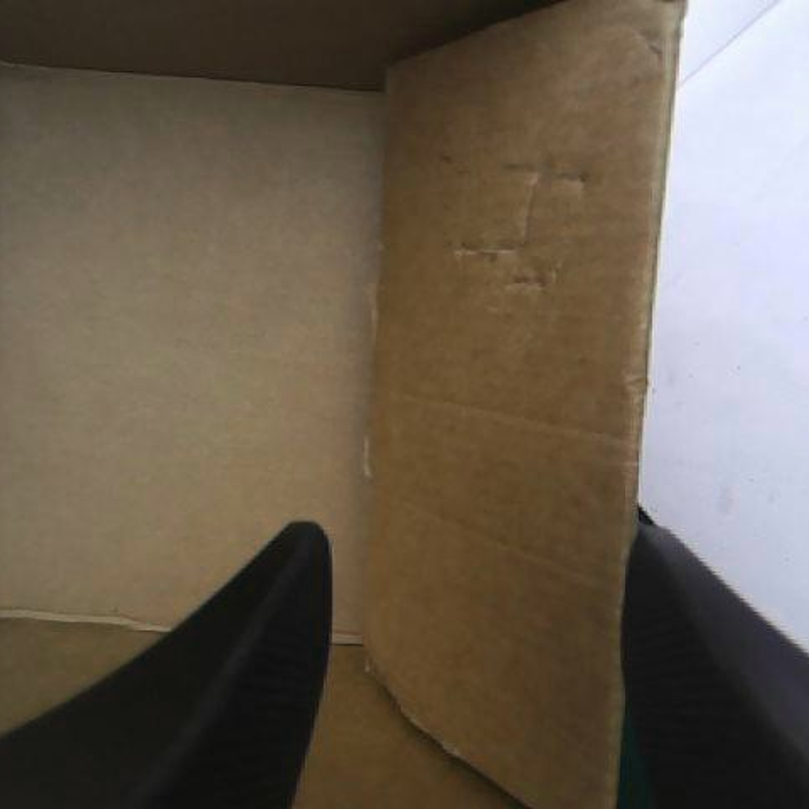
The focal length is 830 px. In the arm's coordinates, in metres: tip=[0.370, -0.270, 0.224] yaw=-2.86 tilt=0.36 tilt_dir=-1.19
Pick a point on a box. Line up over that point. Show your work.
Box: pixel (258, 282)
Going straight down, the gripper lands at: (487, 462)
Error right in the picture ≈ -0.076 m
Error up in the picture ≈ 0.058 m
Picture right, in the arm's axes = (cos(yaw), sin(yaw)) = (cos(-2.86), sin(-2.86)) = (-0.961, -0.278)
Picture up, in the arm's axes = (-sin(yaw), cos(yaw)) = (0.278, -0.961)
Move = error right × picture right + error up × picture up = -0.076 × (-0.961, -0.278) + 0.058 × (0.278, -0.961) = (0.089, -0.035) m
New position = tip + move = (0.370, -0.270) + (0.089, -0.035) = (0.459, -0.305) m
Distance to move = √(0.089² + (-0.035)²) = 0.096 m
Already lined up (within 0.02 m)? 0.096 ≥ 0.02, so no
